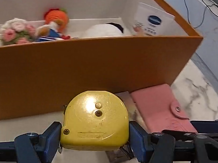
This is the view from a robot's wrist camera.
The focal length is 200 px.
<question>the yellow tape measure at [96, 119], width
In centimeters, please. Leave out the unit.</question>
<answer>4.9</answer>
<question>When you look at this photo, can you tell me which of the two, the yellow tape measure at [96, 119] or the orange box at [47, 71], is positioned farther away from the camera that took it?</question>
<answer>orange box</answer>
